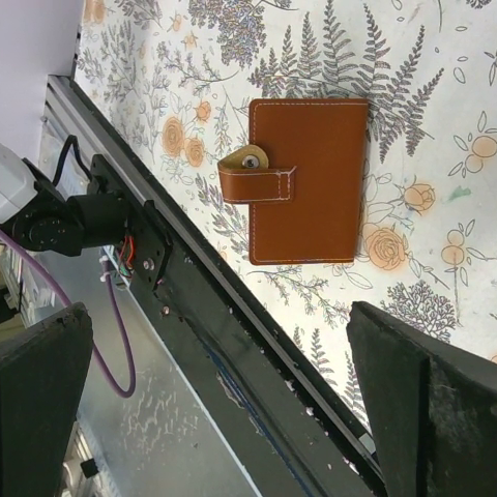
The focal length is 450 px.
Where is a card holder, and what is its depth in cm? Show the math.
Location: (296, 183)
Endpoints: (293, 99), (293, 263)
Size in the image = 263 - 99 = 164 px
Actual size ≈ 10.3 cm
Depth = focal length · actual size / size in the image = 450 · 10.3 / 164 = 28.3 cm
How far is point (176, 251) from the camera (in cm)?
47.5
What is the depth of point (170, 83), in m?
0.445
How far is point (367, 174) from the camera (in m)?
0.290
